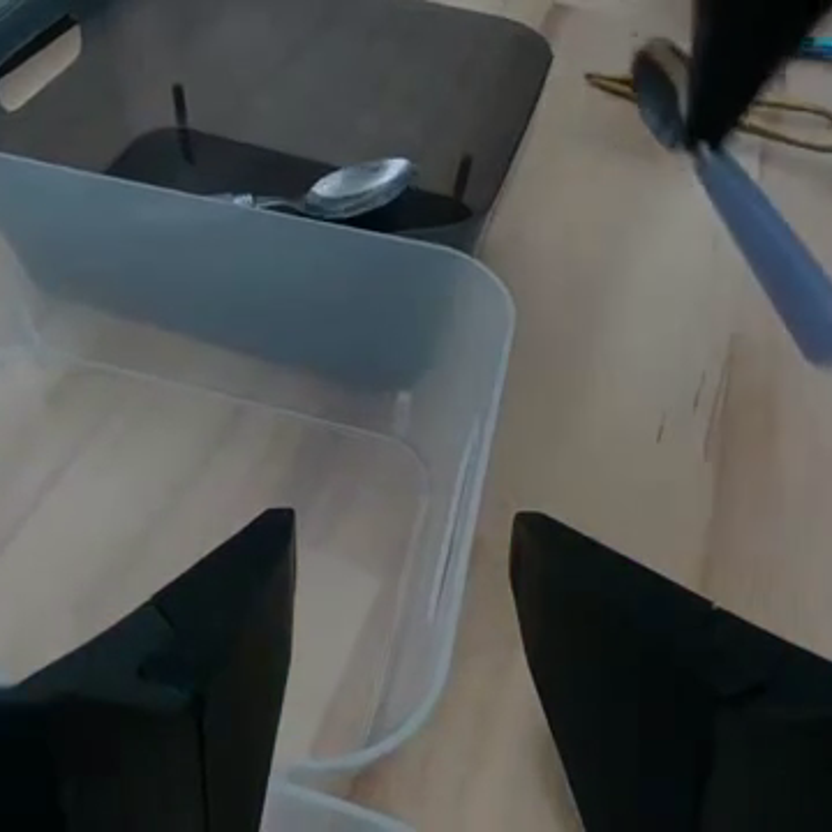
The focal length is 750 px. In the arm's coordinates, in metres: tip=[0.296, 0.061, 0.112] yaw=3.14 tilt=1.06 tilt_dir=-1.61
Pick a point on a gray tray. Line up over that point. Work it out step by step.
Gray tray: pixel (294, 93)
Where the gripper would land: (362, 785)
Error right in the picture ≈ -0.030 m
Error up in the picture ≈ 0.284 m
Picture right, in the arm's axes = (cos(yaw), sin(yaw)) = (cos(3.14), sin(3.14)) = (-1.000, 0.002)
Picture up, in the arm's axes = (-sin(yaw), cos(yaw)) = (-0.002, -1.000)
Move = error right · picture right + error up · picture up = -0.030 · (-1.000, 0.002) + 0.284 · (-0.002, -1.000) = (0.029, -0.284) m
Target = tip + move = (0.296, 0.061) + (0.029, -0.284) = (0.325, -0.223) m
Distance to move = √(0.029² + (-0.284)²) = 0.285 m
Already lined up (within 0.02 m)? 0.285 ≥ 0.02, so no
